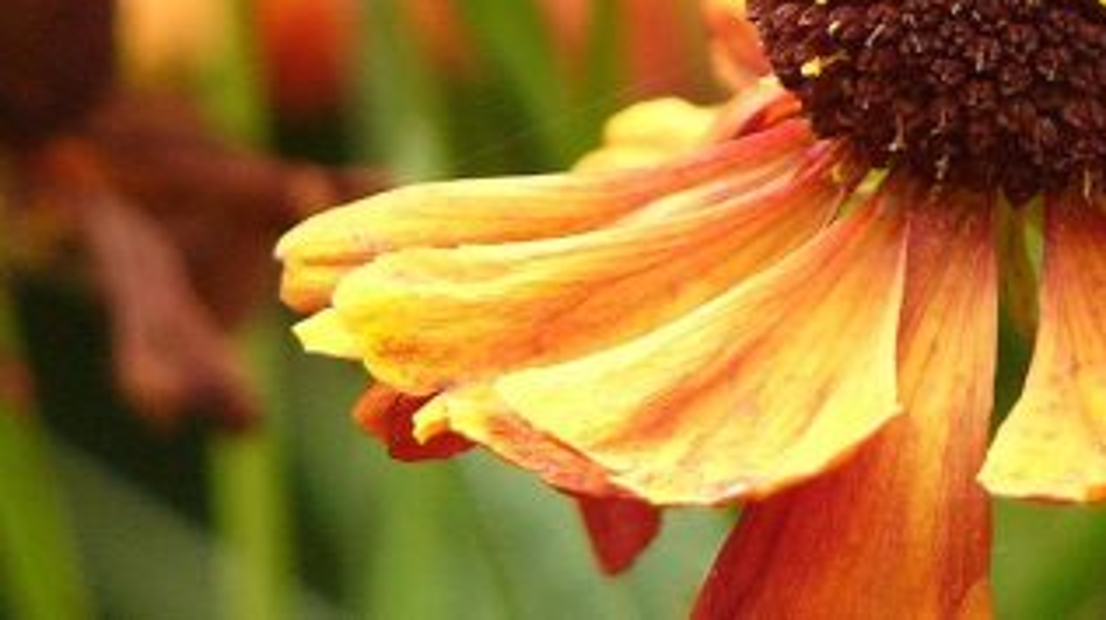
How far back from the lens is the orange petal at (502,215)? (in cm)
20.9 cm
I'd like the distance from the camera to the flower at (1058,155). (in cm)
21.2 cm
